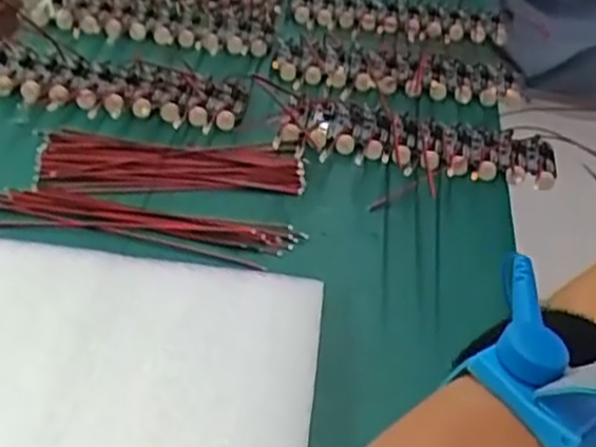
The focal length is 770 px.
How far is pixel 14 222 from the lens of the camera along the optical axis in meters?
0.361

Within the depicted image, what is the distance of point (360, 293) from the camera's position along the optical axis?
34.8 centimetres

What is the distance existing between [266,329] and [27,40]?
0.873 ft

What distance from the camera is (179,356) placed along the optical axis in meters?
0.299

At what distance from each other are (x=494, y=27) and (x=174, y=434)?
1.345 ft

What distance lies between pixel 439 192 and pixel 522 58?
0.665 meters

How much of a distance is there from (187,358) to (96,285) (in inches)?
2.18

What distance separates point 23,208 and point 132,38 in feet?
0.601

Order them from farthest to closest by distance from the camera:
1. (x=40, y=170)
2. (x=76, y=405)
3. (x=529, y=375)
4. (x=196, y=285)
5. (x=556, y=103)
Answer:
(x=556, y=103)
(x=40, y=170)
(x=196, y=285)
(x=76, y=405)
(x=529, y=375)

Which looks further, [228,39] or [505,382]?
[228,39]

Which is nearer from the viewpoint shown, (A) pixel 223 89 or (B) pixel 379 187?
(B) pixel 379 187

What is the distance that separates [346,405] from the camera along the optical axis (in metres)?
0.302

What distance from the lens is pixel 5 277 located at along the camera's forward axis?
32.1cm

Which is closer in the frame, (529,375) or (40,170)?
(529,375)

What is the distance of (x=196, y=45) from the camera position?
19.16 inches

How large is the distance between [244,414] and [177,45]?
30.3 centimetres

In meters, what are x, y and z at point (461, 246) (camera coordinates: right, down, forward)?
(0.083, 0.011, 0.387)

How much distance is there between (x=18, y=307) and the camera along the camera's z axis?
1.016ft

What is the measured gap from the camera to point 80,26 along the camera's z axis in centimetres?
50.1

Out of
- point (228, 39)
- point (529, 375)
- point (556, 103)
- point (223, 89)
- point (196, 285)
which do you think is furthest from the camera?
point (556, 103)

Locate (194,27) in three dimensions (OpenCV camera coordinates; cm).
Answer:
(-7.0, -13.2, 52.2)

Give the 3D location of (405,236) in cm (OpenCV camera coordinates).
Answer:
(5.3, 0.7, 38.0)

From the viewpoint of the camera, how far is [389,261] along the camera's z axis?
36.6cm
